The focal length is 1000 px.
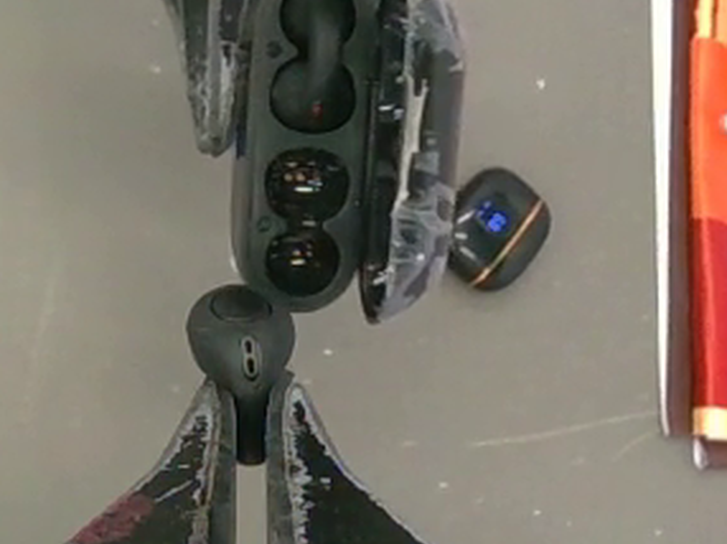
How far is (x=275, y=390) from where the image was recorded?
13.9 centimetres

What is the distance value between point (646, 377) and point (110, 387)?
25.2 centimetres

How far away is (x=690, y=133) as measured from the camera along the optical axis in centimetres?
50.7

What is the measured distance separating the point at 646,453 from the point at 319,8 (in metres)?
0.353

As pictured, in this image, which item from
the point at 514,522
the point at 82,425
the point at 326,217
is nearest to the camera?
the point at 326,217

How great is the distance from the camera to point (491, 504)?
0.450 m

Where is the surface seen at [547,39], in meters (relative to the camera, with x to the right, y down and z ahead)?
(0.088, -0.112, 0.491)

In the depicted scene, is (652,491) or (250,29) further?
(652,491)

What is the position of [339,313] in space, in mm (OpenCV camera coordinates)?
(-11, 18, 436)

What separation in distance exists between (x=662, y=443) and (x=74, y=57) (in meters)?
0.322

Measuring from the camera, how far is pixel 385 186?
0.180 meters

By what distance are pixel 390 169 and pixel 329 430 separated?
265 mm

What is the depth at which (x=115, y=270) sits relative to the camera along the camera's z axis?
40.5cm

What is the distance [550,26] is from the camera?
1.615ft

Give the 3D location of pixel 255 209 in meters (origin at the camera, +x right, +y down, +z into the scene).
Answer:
(-0.021, -0.012, 0.189)

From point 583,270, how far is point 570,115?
0.075 metres

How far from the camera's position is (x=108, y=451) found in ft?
1.295

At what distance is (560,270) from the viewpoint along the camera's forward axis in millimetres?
477

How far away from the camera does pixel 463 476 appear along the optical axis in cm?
44.7

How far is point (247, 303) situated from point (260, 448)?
0.118ft

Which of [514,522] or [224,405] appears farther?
[514,522]

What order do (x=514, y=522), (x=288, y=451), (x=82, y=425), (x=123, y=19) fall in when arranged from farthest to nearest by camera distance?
(x=514, y=522), (x=123, y=19), (x=82, y=425), (x=288, y=451)

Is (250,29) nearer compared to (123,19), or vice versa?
(250,29)
